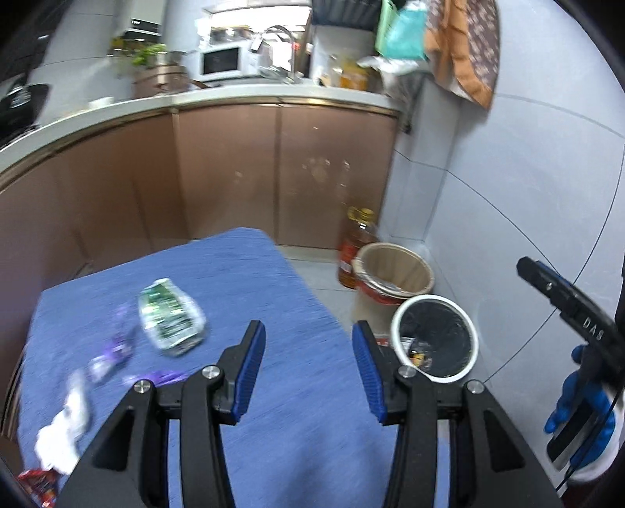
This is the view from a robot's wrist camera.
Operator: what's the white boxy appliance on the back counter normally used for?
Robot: heating up food
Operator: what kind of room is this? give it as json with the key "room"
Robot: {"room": "kitchen"}
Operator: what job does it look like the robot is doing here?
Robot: clearing trash into a bin
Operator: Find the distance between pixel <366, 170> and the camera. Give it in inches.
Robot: 35.1
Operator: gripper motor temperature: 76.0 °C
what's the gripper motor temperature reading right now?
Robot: 76.0 °C
